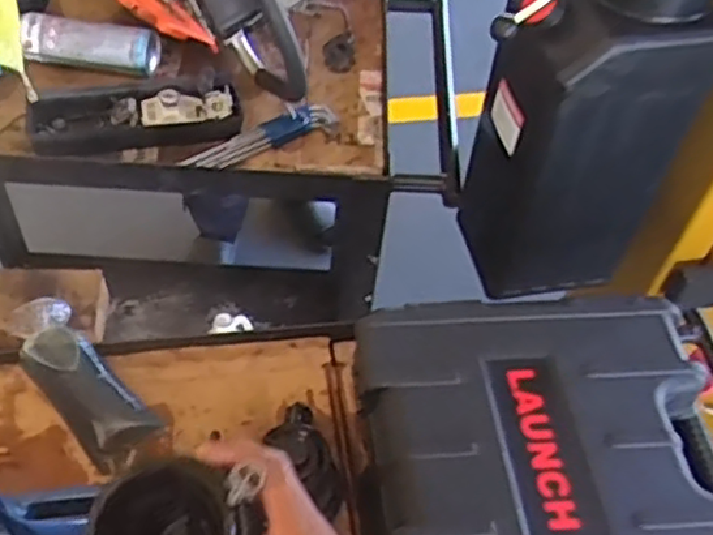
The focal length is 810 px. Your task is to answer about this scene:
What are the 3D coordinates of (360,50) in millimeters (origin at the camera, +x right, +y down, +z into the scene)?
(4, -335, 1273)

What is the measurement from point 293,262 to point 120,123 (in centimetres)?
86.5

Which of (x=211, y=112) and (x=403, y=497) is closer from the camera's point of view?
(x=403, y=497)

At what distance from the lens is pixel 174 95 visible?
1.08 meters

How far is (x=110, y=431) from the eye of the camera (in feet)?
2.52

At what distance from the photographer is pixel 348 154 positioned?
1073 millimetres

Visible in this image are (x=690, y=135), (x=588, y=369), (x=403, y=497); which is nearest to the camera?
(x=403, y=497)

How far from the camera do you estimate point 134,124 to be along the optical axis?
3.504 ft

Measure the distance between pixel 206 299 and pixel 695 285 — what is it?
103.6 cm

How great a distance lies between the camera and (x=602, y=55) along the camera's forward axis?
835mm

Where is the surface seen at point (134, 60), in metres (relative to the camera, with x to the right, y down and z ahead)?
(-0.310, -0.289, 1.117)

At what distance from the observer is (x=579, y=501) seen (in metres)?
0.66

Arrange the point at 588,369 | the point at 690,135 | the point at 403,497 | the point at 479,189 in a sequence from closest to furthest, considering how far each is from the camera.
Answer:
the point at 403,497, the point at 588,369, the point at 690,135, the point at 479,189

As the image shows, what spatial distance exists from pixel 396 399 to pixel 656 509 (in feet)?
0.72

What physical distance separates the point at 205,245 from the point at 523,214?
3.344ft

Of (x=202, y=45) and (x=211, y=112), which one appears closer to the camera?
(x=211, y=112)

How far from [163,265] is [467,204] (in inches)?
39.11

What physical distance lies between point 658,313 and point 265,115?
1.882 ft

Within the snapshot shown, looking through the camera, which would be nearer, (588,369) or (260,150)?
(588,369)

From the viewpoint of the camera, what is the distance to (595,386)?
2.407ft

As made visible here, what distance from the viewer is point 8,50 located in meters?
0.30

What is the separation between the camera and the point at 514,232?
110.1 centimetres

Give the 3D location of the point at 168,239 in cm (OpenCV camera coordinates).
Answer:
(-44.7, -6.7, 189.3)
